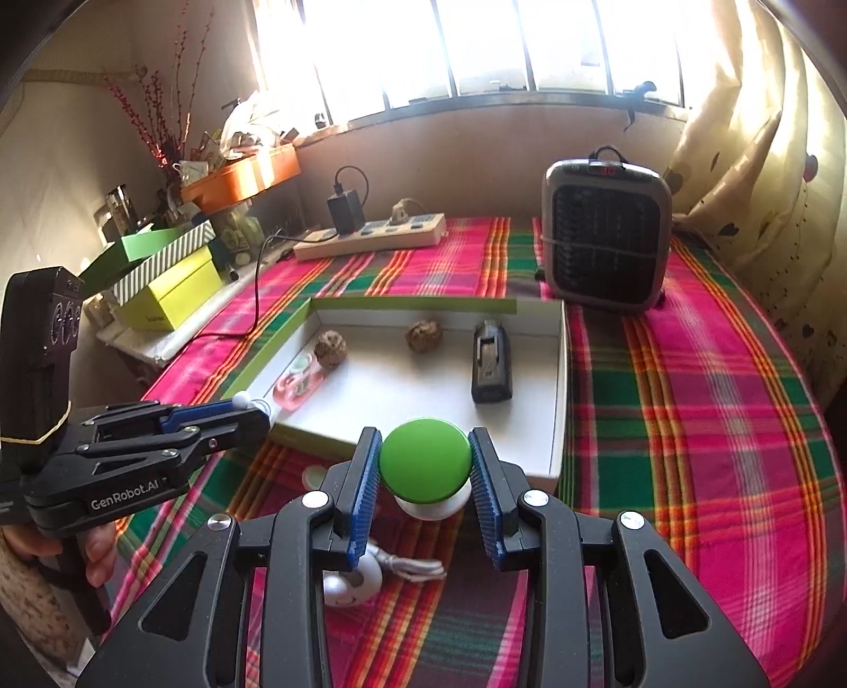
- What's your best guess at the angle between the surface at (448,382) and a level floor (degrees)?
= 0
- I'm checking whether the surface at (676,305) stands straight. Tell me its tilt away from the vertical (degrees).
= 90
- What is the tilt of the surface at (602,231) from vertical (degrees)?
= 6
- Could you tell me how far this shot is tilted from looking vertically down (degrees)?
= 52
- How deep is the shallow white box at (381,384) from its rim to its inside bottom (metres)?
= 0.032
